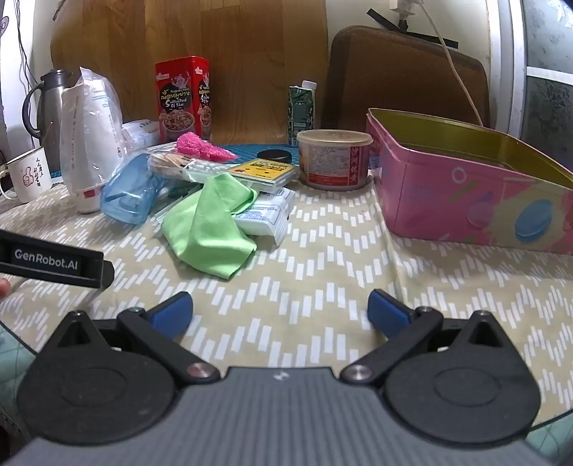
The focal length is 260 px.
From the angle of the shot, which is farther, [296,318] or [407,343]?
[296,318]

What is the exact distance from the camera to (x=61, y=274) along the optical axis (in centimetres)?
9.9

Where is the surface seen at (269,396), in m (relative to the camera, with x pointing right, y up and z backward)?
(-0.002, -0.035, -0.048)

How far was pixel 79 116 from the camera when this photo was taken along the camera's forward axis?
21.8 centimetres

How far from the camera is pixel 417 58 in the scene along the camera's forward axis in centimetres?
40.1

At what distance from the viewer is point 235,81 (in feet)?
1.653

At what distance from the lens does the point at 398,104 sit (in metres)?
0.457

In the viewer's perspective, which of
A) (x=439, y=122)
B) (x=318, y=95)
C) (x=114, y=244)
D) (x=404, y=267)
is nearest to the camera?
(x=404, y=267)

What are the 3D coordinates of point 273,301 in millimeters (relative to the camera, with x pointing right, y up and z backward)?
(-3, -41, -149)

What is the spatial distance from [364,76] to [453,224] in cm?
40.7

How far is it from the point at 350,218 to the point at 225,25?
1.651 feet

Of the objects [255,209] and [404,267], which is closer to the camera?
[404,267]

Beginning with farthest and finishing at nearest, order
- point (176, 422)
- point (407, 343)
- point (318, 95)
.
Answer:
point (318, 95) → point (407, 343) → point (176, 422)

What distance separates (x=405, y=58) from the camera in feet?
1.342

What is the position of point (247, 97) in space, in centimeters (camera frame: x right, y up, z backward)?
(-6.8, 28.4, -52.0)

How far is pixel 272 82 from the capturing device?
498 mm

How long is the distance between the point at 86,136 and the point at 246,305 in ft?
0.868

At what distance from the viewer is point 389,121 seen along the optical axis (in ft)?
1.358

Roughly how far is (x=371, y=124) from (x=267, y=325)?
0.955 ft

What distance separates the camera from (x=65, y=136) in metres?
0.223

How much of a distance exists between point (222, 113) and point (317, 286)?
50.5 centimetres

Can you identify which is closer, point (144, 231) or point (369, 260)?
point (369, 260)

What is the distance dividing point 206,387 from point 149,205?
228 millimetres
